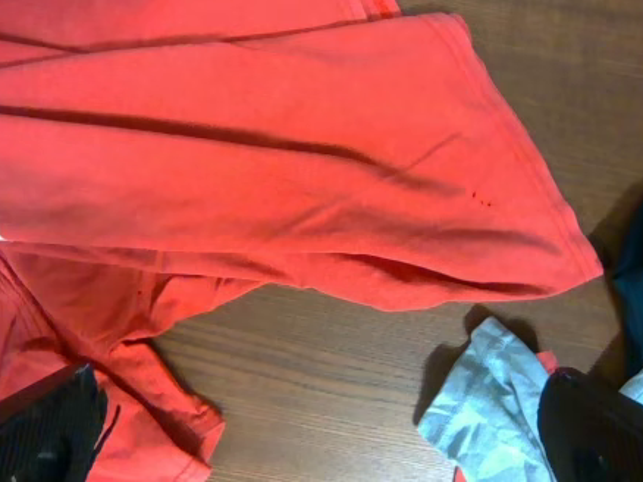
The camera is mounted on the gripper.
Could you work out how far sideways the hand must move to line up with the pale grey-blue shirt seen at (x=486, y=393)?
Should be 11.2 cm to the right.

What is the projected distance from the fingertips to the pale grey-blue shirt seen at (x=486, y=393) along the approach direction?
I'd say 17.2 cm.

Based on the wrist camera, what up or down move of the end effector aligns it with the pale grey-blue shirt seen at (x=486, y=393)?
A correction of 17.2 cm down.

